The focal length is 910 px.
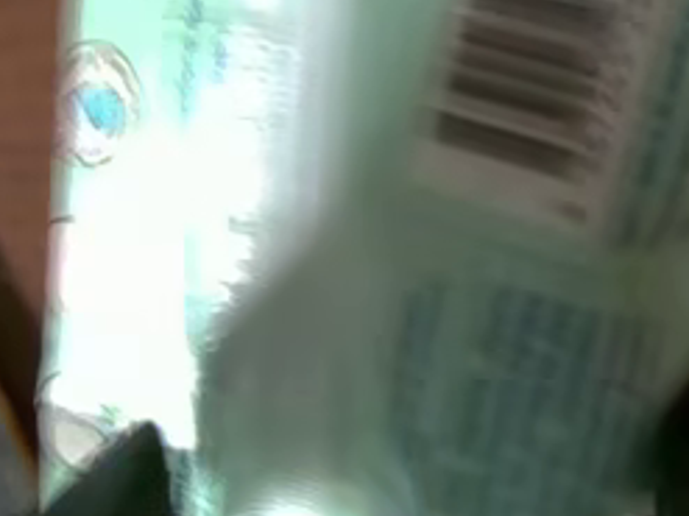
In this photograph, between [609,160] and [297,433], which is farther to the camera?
[297,433]

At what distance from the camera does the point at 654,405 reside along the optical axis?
0.077 m

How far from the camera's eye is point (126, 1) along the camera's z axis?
0.288 ft

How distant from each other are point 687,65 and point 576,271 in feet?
0.059

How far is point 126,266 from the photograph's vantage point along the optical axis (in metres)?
0.097

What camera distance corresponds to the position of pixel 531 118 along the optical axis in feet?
0.228

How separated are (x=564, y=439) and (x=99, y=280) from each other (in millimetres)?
52

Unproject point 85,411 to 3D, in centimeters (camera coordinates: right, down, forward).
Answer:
(-2.9, 1.7, 10.7)

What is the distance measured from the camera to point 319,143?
0.078 m

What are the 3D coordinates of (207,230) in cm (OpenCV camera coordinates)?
(-1.3, -0.3, 8.8)

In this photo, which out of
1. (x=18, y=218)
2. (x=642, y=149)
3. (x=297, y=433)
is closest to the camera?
(x=642, y=149)

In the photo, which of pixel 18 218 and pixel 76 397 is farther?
pixel 18 218

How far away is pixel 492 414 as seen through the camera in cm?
7.8

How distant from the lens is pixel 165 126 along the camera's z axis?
0.088m

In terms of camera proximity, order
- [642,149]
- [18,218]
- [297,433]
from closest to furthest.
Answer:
[642,149]
[297,433]
[18,218]

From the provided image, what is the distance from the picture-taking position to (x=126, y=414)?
0.104 meters

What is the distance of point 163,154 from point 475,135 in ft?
0.110

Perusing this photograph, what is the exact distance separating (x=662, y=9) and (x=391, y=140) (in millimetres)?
24

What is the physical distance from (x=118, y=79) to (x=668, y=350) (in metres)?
0.058

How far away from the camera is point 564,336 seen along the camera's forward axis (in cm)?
7.3

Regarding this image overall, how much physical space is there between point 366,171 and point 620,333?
2.5 centimetres

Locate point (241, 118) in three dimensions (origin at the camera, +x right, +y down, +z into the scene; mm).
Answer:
(-9, -13, 82)
